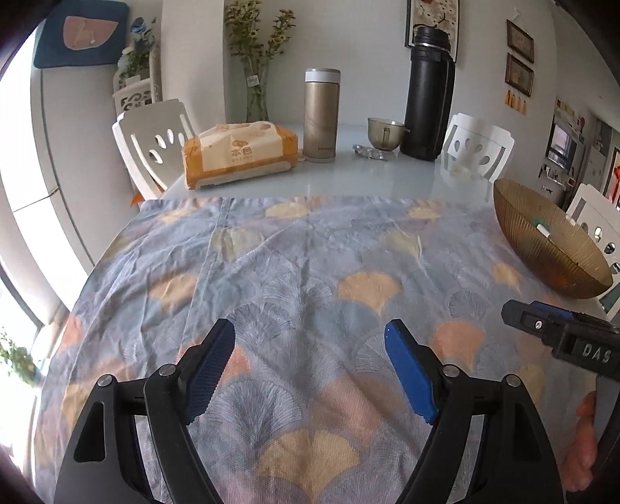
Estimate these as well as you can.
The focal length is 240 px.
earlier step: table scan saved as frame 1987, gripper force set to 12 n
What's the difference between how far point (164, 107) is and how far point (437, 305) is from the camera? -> 305 mm
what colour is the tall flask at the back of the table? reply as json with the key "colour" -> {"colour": "black"}
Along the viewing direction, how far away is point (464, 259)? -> 235 mm
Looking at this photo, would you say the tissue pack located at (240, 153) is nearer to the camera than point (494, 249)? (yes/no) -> No
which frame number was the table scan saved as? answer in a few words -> frame 1987
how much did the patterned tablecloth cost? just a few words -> can't tell from the photo
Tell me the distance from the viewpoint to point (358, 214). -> 292 mm
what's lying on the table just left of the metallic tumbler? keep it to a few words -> an orange and white soft pack
